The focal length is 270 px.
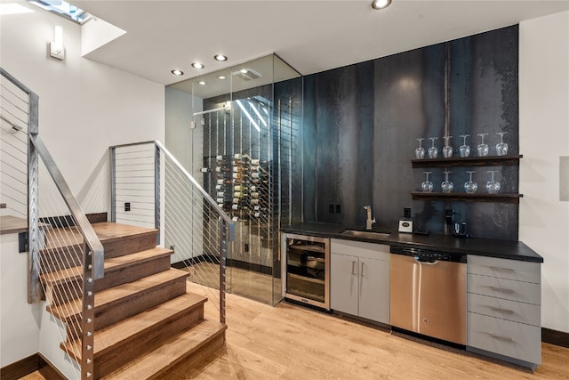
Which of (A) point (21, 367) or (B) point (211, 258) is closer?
(A) point (21, 367)

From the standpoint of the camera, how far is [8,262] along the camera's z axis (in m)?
1.93

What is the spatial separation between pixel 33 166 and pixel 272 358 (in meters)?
2.43

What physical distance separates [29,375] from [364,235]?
321 cm

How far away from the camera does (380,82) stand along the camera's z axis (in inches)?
127

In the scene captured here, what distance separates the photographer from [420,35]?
2699mm

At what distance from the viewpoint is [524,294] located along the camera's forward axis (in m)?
2.06

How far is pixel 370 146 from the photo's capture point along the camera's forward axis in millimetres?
3309

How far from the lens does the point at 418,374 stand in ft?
6.72

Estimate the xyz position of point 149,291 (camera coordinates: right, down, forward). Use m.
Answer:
(-1.15, 0.87, 2.29)

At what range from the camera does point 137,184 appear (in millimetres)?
3791

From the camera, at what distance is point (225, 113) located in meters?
3.69

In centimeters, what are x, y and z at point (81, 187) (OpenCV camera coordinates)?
(-247, -3, 325)

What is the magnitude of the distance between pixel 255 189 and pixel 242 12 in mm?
1909

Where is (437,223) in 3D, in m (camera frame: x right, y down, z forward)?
(1.65, 0.36, 2.89)

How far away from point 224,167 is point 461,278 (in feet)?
9.75

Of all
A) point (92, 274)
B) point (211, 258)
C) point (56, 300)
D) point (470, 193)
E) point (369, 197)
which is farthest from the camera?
point (211, 258)

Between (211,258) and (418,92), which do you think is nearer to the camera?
(418,92)

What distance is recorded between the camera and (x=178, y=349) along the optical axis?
2.06 meters

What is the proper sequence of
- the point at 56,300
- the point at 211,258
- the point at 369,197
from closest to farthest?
the point at 56,300 → the point at 369,197 → the point at 211,258

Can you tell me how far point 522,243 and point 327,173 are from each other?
210cm

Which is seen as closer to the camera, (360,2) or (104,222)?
(360,2)

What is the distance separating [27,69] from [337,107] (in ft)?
11.3
